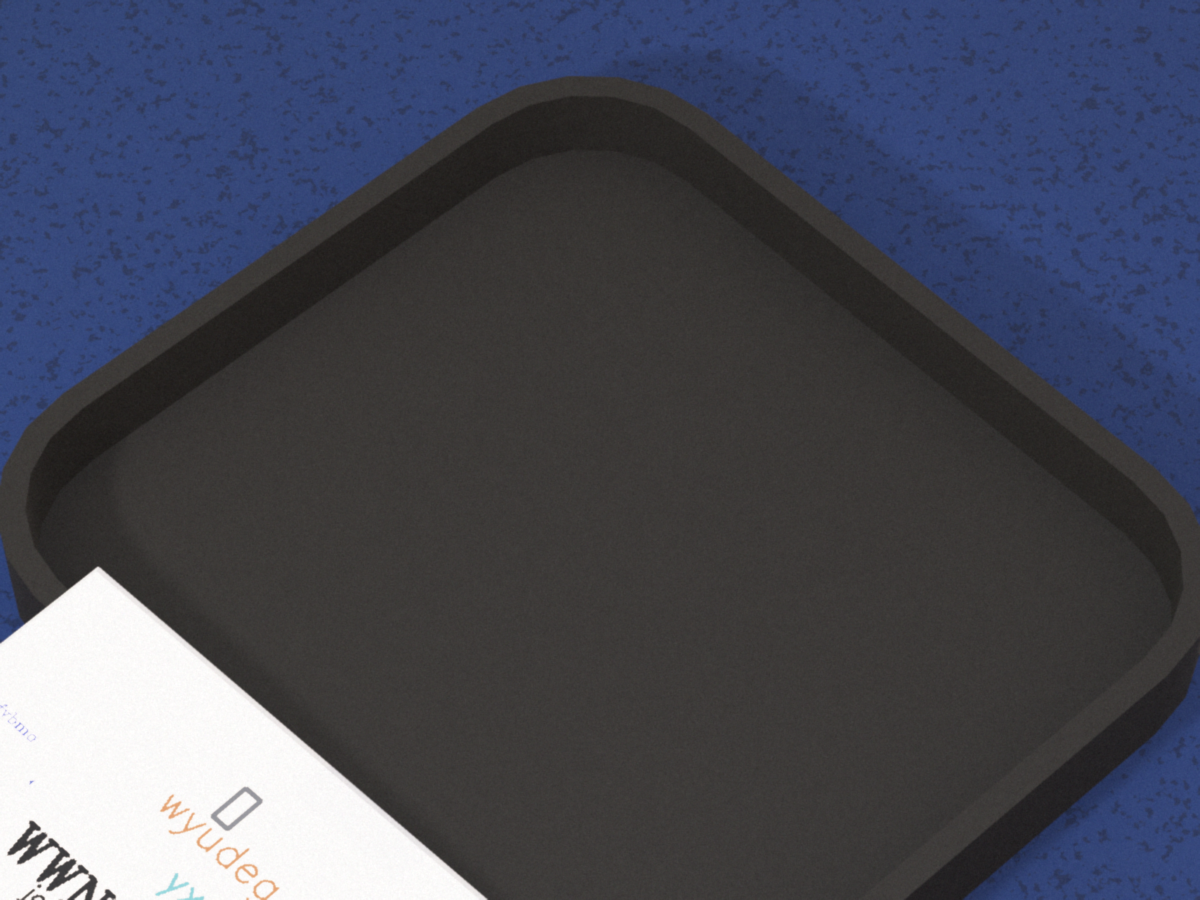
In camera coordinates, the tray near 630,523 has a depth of 0.701m.
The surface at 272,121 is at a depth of 0.763m.
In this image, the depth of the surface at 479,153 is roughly 0.740m.
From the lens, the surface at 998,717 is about 0.676m away.
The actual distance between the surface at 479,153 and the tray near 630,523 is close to 0.085m.
